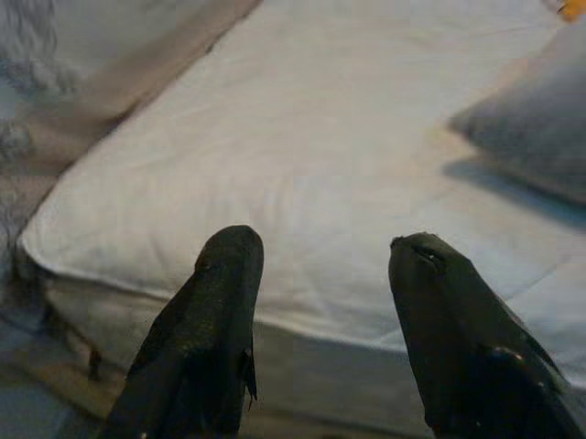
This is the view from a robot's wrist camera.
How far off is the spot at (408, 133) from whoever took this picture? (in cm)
47.5
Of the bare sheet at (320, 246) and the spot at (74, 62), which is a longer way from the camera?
spot at (74, 62)
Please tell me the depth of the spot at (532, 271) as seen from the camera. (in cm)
32.9
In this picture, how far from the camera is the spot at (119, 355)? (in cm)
53.7
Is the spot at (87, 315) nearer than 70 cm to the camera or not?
yes
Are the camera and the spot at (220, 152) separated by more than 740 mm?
no
